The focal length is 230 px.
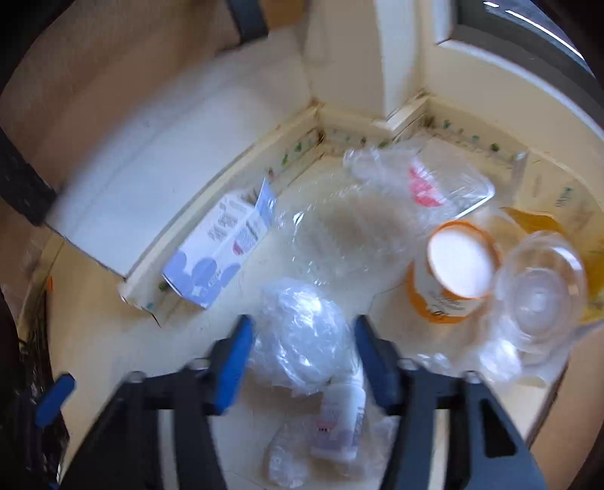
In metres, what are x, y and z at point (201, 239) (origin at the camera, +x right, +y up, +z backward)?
(-0.078, 0.015, -0.166)

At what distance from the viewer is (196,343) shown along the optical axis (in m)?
0.17

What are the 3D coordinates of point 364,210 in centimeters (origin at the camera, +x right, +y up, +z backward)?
(5.2, 4.1, -18.7)

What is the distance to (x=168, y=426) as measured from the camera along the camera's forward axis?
0.434ft

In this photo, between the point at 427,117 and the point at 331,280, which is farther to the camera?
the point at 427,117

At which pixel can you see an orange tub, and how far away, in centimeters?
(449, 279), 10.3 centimeters

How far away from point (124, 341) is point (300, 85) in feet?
1.10

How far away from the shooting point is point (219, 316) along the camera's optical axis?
0.17 metres

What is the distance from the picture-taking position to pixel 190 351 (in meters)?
0.16

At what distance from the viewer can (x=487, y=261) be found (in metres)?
0.10

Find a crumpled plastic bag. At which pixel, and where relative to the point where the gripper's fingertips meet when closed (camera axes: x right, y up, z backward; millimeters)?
[302, 336], offset (-1, -1, 21)

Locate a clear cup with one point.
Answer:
(540, 290)

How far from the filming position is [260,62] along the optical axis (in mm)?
149

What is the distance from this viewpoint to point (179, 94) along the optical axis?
4.74 inches

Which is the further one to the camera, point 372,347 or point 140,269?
point 140,269

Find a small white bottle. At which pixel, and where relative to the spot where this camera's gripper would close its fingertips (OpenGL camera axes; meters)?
(340,426), offset (0.017, -0.046, 0.038)

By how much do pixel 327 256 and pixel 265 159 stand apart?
0.378 ft

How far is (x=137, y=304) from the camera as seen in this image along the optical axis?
170 millimetres

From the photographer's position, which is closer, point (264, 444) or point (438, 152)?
point (264, 444)

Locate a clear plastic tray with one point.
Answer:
(415, 185)

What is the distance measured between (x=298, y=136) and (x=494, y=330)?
0.26 metres

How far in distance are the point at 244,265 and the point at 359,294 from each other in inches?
3.79
